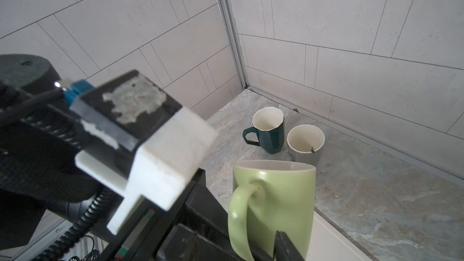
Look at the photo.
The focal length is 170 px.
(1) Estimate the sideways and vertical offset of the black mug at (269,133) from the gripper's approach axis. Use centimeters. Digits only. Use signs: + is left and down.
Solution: (-9.0, 8.5)
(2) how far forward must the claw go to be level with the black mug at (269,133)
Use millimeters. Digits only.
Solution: 340
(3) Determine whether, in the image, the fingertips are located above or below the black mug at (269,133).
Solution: below
